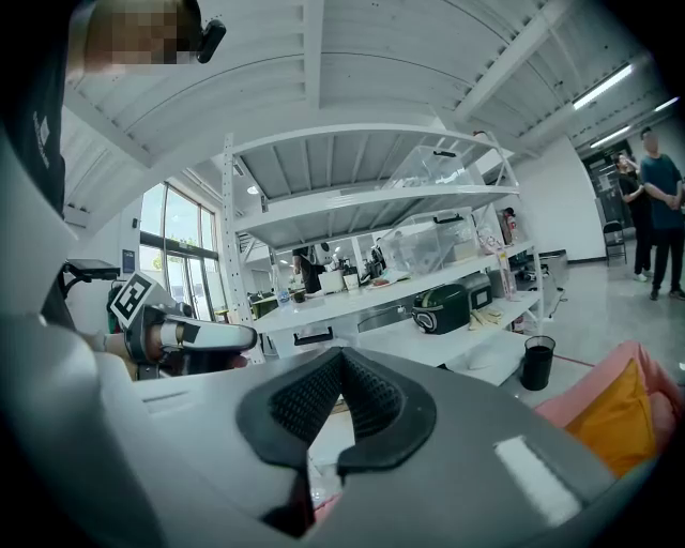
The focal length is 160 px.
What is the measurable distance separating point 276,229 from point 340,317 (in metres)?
0.533

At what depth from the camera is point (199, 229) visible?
4.037 m

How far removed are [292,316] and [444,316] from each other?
832mm

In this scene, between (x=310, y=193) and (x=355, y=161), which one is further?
(x=310, y=193)

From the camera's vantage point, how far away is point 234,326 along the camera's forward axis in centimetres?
15.4

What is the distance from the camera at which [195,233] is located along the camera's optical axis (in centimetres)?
391.1

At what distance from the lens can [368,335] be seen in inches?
43.46

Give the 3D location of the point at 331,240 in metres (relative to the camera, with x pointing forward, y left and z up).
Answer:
(1.222, 0.091, 0.204)

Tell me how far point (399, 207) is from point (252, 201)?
6202mm

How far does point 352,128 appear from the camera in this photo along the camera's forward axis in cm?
67.7

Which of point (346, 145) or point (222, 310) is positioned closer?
point (346, 145)

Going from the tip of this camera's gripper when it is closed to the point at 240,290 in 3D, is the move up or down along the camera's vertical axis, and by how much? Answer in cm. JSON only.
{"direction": "down", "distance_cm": 4.2}

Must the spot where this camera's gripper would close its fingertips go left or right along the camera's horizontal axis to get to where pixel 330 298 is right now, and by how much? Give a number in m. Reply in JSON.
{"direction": "left", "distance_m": 0.058}

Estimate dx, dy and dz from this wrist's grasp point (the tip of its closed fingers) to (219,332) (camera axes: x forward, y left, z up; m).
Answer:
(0.038, 0.128, -0.019)

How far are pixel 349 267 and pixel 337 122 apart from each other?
4.894 ft

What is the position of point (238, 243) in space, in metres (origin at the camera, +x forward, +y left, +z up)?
(0.606, 0.441, 0.098)

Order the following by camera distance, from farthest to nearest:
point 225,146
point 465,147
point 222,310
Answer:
point 222,310
point 465,147
point 225,146

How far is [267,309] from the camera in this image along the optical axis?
2114 mm

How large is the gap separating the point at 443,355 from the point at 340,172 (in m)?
1.327

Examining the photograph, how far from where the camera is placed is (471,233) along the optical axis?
2.457 feet

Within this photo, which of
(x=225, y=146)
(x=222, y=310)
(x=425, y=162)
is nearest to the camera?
(x=225, y=146)

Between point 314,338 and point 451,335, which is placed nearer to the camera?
point 314,338

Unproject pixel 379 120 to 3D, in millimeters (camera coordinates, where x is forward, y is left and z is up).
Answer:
(1345, -385, 1555)

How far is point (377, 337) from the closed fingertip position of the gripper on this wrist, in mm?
1057

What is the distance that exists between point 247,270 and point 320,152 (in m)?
6.181

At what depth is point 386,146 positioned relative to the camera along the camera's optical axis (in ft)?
2.900

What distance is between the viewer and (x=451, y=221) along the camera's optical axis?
69.9 centimetres
